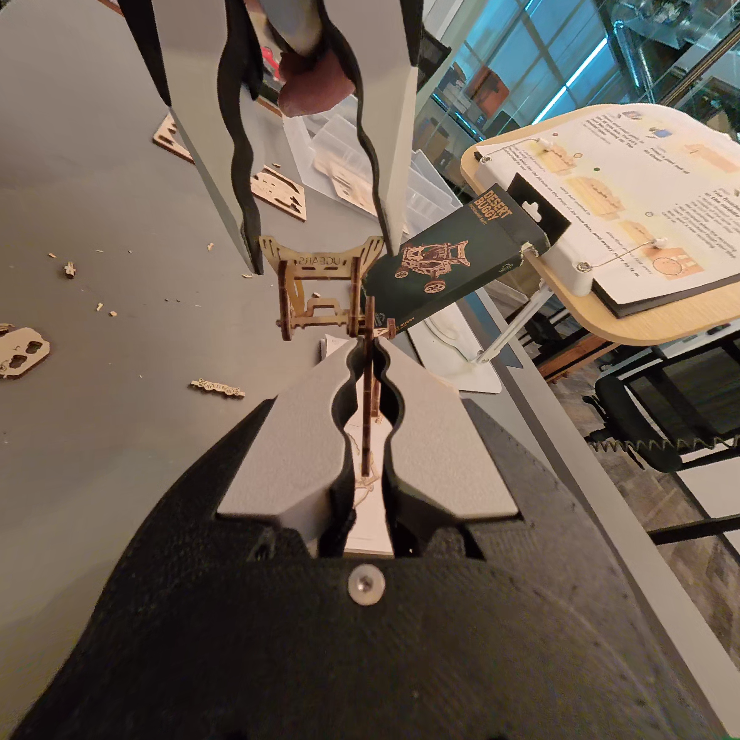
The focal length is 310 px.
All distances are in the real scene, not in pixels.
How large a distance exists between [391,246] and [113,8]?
0.64 meters

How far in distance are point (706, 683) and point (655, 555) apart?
0.14 metres

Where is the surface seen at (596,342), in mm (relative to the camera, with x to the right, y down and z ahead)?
(1597, -191, 2185)

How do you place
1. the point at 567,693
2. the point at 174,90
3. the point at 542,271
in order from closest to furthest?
the point at 567,693
the point at 174,90
the point at 542,271

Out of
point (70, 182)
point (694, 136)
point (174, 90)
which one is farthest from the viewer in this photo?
point (694, 136)

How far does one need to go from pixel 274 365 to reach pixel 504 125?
252.37 inches

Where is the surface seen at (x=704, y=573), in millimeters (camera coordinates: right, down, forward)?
(2602, 1580, 2414)

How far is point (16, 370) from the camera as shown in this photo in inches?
5.74

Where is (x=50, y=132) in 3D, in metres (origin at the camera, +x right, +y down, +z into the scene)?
(-0.250, -0.186, 0.243)

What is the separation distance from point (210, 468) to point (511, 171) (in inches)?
17.58

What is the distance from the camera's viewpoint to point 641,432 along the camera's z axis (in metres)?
1.54

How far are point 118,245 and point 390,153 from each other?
212 millimetres

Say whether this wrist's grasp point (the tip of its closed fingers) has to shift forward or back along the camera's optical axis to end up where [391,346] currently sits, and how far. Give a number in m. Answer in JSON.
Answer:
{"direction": "back", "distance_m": 0.030}

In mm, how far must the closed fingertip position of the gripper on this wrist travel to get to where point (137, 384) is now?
137

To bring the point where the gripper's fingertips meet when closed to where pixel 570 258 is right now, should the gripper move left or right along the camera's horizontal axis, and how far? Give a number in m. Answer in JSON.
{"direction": "right", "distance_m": 0.178}

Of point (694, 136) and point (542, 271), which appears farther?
point (694, 136)

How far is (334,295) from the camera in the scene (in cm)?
34.7

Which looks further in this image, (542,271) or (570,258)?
(542,271)

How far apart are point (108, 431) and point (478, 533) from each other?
7.10 inches

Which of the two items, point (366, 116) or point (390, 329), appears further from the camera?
point (390, 329)

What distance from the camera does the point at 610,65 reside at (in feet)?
14.96

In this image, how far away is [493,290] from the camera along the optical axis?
3.44m

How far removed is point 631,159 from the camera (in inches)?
13.83

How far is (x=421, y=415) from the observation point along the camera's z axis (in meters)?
0.09

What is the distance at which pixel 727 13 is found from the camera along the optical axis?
2522mm

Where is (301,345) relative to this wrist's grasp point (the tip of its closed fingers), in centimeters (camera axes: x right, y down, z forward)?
(-6.0, -0.7, 11.9)

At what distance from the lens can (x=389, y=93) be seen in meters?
0.11
